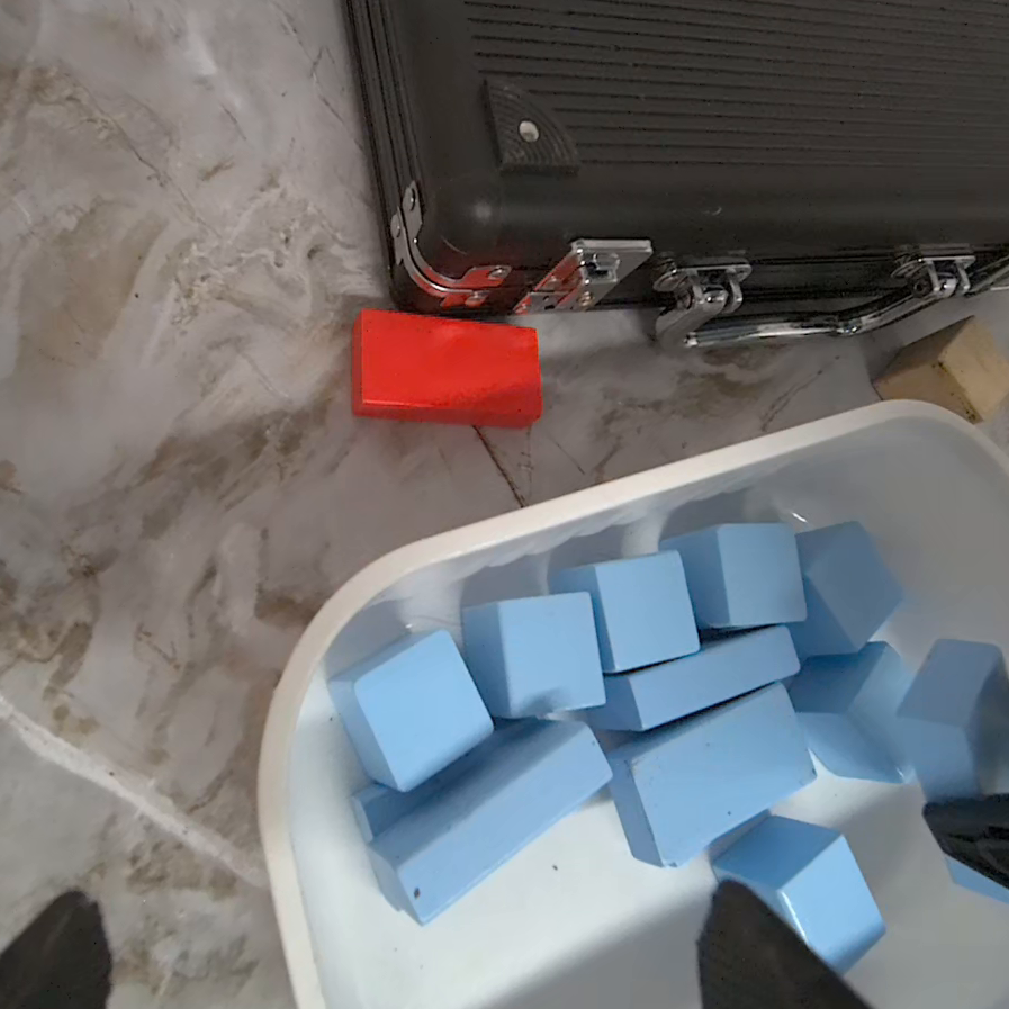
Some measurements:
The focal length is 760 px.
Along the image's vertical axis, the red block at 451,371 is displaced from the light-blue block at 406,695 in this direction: up.
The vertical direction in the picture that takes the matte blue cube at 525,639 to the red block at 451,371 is up.
